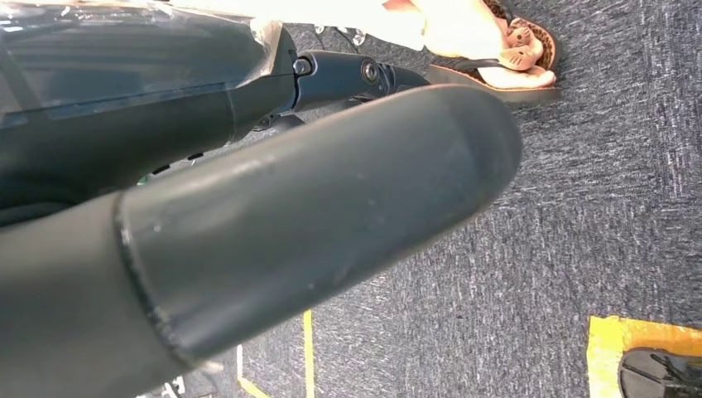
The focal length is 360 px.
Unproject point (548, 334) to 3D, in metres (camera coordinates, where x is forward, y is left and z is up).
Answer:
(0.582, -0.323, -0.217)

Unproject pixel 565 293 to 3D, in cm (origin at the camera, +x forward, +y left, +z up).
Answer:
(56.6, -34.2, -14.6)

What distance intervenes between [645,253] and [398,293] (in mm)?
452

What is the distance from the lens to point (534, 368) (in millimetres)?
595

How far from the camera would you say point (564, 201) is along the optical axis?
57.3cm

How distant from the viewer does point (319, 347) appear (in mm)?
985

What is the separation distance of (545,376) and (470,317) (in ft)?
0.488

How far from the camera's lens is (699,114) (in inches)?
18.33

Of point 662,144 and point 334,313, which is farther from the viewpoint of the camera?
point 334,313

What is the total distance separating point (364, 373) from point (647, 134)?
736mm

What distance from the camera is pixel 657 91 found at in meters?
0.496

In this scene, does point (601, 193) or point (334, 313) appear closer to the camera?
point (601, 193)

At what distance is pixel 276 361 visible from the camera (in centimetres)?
112.9

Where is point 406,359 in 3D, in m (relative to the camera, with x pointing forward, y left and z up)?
(0.778, -0.122, -0.342)

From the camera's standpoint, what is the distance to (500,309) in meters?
0.640

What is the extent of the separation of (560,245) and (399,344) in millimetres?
402

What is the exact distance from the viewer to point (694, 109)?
1.542ft

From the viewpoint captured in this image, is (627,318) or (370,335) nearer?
(627,318)

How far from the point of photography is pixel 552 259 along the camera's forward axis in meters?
0.582

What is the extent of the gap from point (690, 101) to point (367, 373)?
78.3 centimetres

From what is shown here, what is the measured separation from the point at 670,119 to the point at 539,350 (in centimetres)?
39.4
